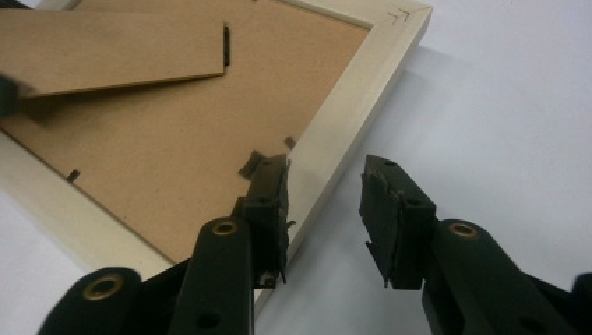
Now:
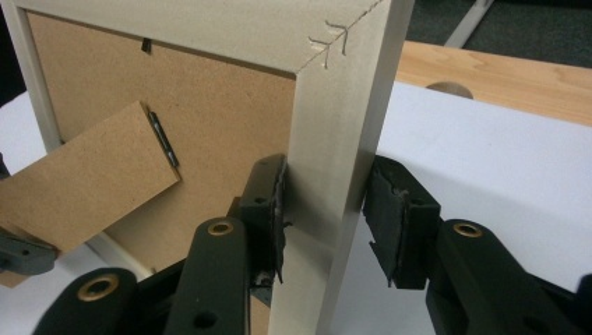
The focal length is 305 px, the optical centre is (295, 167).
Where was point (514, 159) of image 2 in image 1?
[537, 19]
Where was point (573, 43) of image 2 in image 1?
out of view
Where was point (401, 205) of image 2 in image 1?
on the gripper
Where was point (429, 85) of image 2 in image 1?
out of view
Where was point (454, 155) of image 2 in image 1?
[468, 15]
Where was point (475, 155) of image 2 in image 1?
[492, 15]
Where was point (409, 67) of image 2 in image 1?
out of view
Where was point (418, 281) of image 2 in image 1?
on the gripper
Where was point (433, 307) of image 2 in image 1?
on the gripper
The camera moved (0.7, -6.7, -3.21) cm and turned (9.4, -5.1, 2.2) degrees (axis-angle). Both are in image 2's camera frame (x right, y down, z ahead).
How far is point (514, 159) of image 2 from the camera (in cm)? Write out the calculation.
In image 1: (537, 19)
Lens distortion: small
With the camera's turn undone = (537, 19) rotated by (-9.4, 5.1, -2.2) degrees = (561, 59)
Disparity in y = 59 - 159 = -100 px
Pixels from centre = 59 - 167 = -108 px
Depth = (focal length * move down - pixels from centre * move ahead) / disparity = (305 * (-6.7) - (-108) * (-3.21)) / (-100) = (-2043.5 - 346.68) / (-100) = -2390.18 / (-100) = 23.9 cm
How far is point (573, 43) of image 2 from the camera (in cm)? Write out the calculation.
In image 1: out of view, so can't triangulate
Depth by eye ~ 114.4 cm
